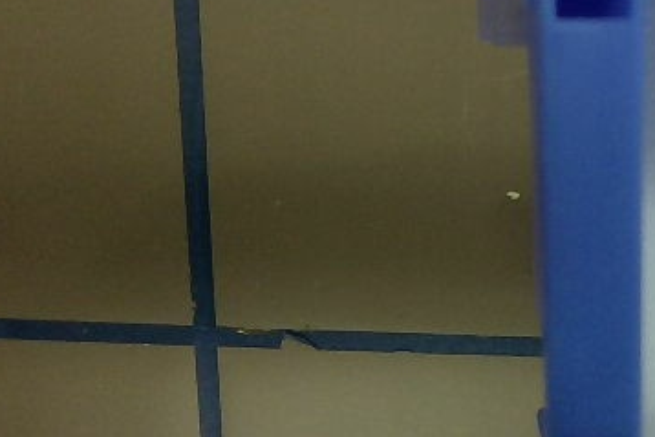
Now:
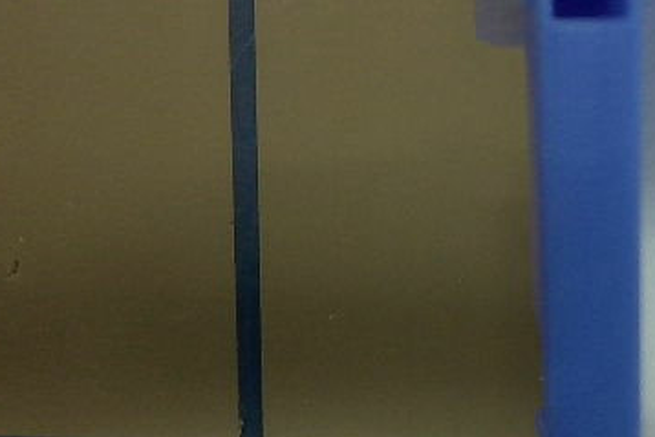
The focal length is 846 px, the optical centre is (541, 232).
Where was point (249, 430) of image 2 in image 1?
[202, 312]
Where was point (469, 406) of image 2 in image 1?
[413, 291]
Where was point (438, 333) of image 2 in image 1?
[382, 220]
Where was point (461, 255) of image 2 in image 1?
[404, 142]
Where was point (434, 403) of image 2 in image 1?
[380, 287]
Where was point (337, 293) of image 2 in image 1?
[283, 179]
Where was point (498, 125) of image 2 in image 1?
[437, 13]
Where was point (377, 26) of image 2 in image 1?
out of view
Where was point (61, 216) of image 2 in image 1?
[11, 102]
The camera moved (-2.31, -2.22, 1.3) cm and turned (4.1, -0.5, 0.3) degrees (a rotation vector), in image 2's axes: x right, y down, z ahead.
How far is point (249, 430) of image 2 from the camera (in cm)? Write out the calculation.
In image 1: (202, 312)
Lens distortion: small
Corrected for the turn = (202, 312) rotated by (-4.1, 0.5, -0.3) degrees = (208, 375)
Shift in y = 375 - 430 = -55 px
Pixels from centre = 375 - 232 = 143 px
Depth = (focal length * move down - pixels from centre * move ahead) / shift = (846 * (-2.22) - 143 * 1.3) / (-55) = (-1878.12 - 185.9) / (-55) = -2064.02 / (-55) = 37.5 cm
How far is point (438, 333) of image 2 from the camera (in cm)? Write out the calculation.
In image 1: (382, 220)
Lens distortion: small
Corrected for the turn = (382, 220) rotated by (-4.1, 0.5, -0.3) degrees = (389, 281)
Shift in y = 281 - 333 = -52 px
Pixels from centre = 281 - 232 = 49 px
Depth = (focal length * move down - pixels from centre * move ahead) / shift = (846 * (-2.22) - 49 * 1.3) / (-52) = (-1878.12 - 63.7) / (-52) = -1941.82 / (-52) = 37.3 cm
